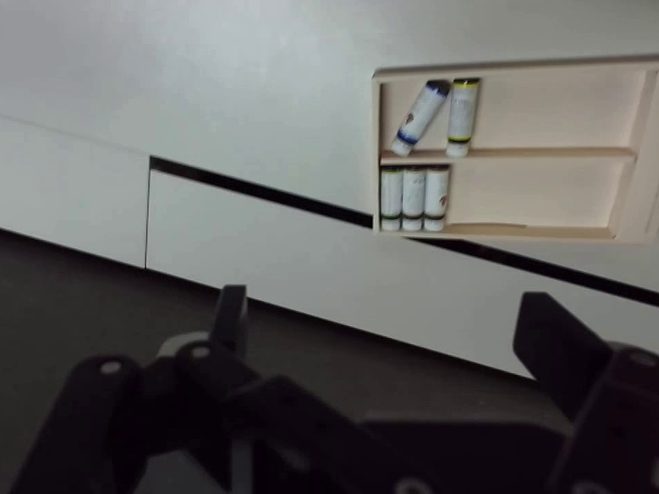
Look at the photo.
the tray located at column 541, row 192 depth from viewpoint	56 centimeters
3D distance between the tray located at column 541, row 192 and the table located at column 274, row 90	31 centimeters
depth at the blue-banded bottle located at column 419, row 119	52 centimeters
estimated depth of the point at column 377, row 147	53 centimeters
